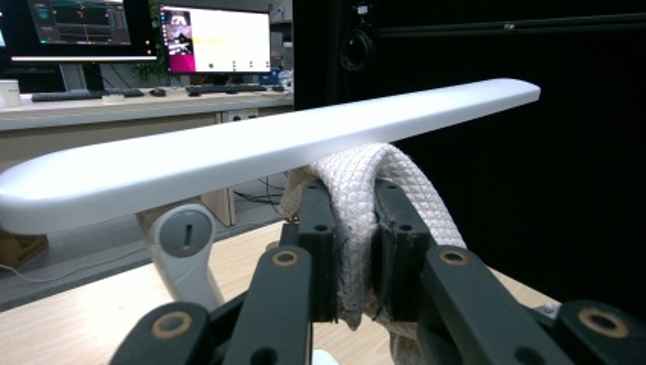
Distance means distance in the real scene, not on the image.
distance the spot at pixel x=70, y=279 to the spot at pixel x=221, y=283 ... 1.44 m
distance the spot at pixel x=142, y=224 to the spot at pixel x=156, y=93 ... 1.81 m
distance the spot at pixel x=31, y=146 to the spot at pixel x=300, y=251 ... 1.68 m
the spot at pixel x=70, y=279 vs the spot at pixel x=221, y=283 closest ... the spot at pixel x=221, y=283
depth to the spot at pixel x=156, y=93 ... 1.64 m
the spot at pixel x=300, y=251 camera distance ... 0.07 m
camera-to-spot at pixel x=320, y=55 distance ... 1.55 m
